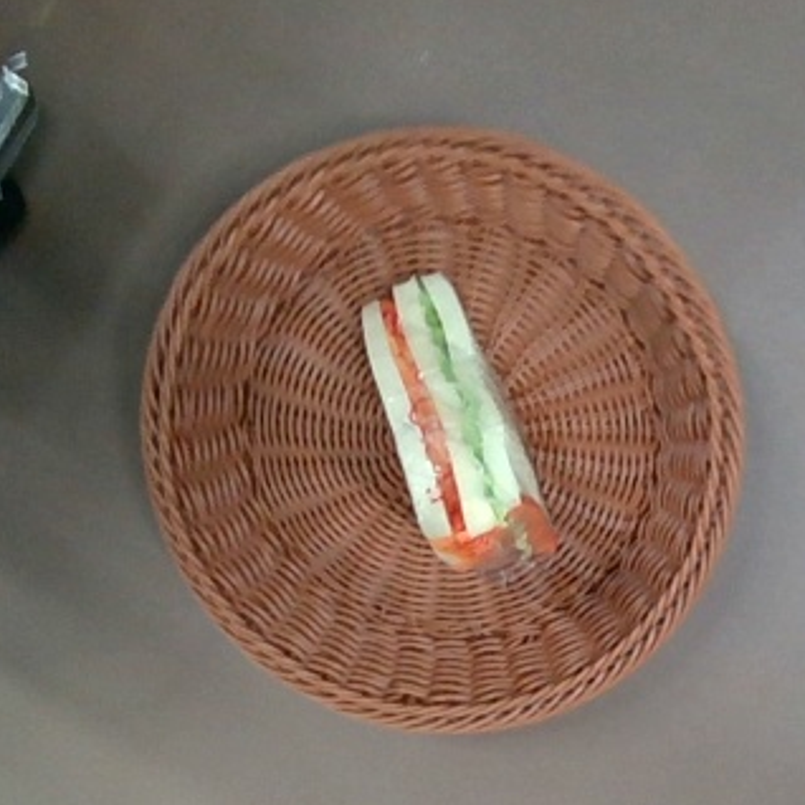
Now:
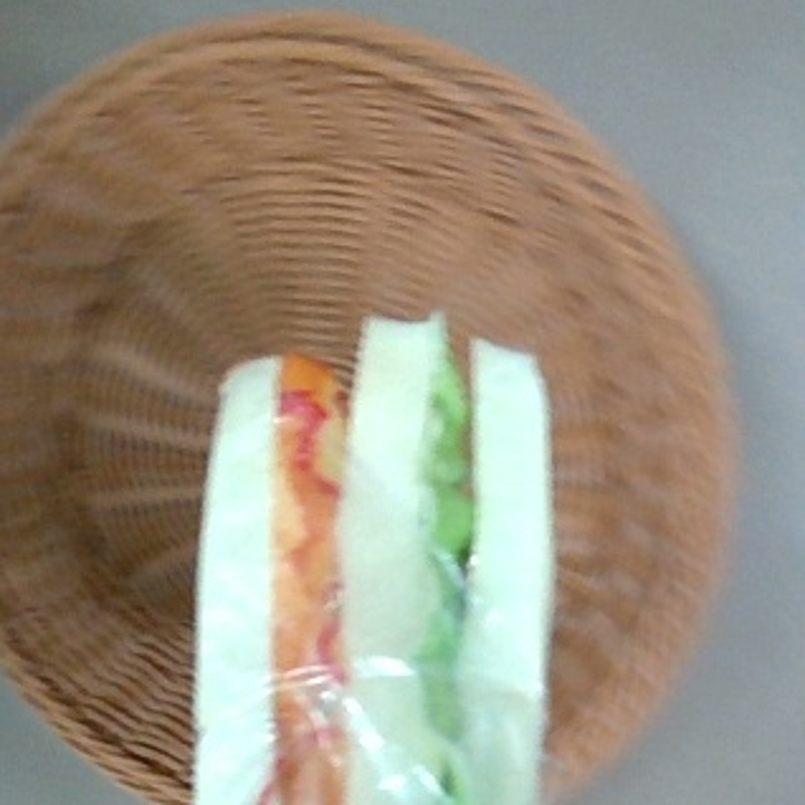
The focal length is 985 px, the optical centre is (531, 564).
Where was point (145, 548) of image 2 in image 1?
[285, 490]
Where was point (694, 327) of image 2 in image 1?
[729, 381]
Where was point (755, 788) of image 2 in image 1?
[722, 717]
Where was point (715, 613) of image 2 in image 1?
[708, 585]
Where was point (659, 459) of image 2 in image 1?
[691, 468]
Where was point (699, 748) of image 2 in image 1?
[685, 683]
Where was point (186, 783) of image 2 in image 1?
[307, 667]
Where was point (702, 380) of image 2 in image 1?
[729, 417]
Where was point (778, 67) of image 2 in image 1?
[799, 205]
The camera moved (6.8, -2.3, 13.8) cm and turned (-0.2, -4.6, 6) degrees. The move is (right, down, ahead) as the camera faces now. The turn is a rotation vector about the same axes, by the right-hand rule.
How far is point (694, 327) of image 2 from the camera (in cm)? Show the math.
In image 1: (729, 381)
Lens distortion: small
Corrected for the turn = (729, 381) rotated by (0.2, 4.6, -6) degrees = (792, 350)
Disparity in x = 792 − 694 = 98 px
Pixels from centre = 792 − 531 = 261 px
Depth = (focal length × move right − pixels from centre × move ahead) / disparity = (985 × 6.8 − 261 × 13.8) / 98 = (6698 − 3601.8) / 98 = 3096.2 / 98 = 31.6 cm
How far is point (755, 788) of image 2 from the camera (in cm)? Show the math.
In image 1: (722, 717)
Lens distortion: small
Corrected for the turn = (722, 717) rotated by (0.2, 4.6, -6) degrees = (820, 691)
Disparity in y = 691 − 788 = -97 px
Pixels from centre = 691 − 564 = 127 px
Depth = (focal length × move down − pixels from centre × move ahead) / disparity = (985 × (-2.3) − 127 × 13.8) / (-97) = (-2265.5 − 1752.6) / (-97) = -4018.1 / (-97) = 41.4 cm
